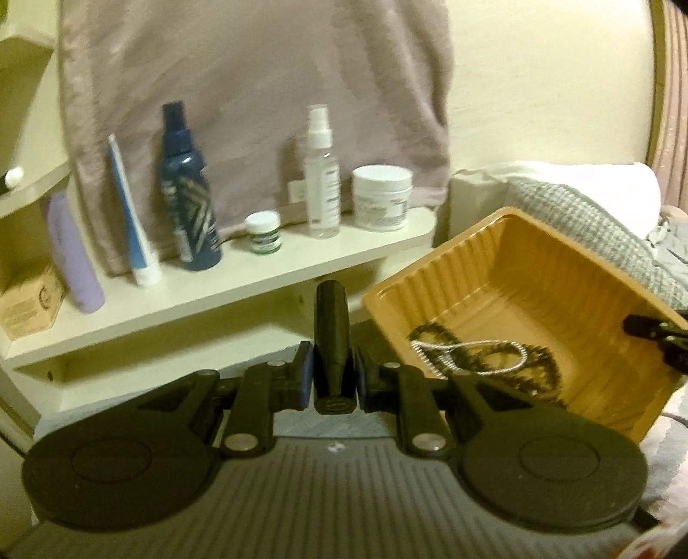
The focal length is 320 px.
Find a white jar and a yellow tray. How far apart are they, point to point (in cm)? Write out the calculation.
White jar: at (381, 187), depth ≈ 30.7 cm
Yellow tray: at (510, 278), depth ≈ 32.6 cm
Difference across the image ≈ 17.7 cm
Depth difference = 32.6 − 30.7 = 1.9 cm
Straight-line distance = √(difference across the image² + depth difference²) = √(17.7² + 1.9²) = 17.8 cm
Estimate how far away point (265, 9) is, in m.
0.215
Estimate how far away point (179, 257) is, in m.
0.292
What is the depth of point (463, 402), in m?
0.076
